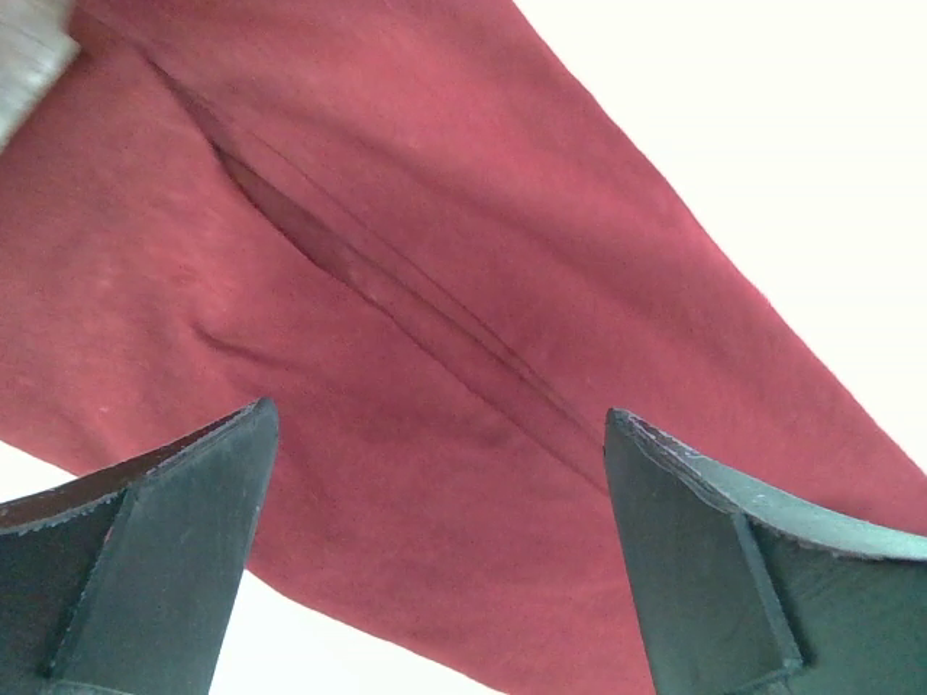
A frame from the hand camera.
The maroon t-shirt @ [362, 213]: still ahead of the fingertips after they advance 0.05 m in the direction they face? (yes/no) Yes
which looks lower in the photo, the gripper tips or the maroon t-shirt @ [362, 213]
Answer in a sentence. In the photo, the gripper tips appear lower than the maroon t-shirt @ [362, 213].
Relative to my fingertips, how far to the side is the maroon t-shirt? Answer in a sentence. The lateral move that lines the hand up with the maroon t-shirt is 0.032 m to the left.
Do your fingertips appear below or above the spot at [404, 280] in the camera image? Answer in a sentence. The fingertips appear below the spot at [404, 280] in the camera image.
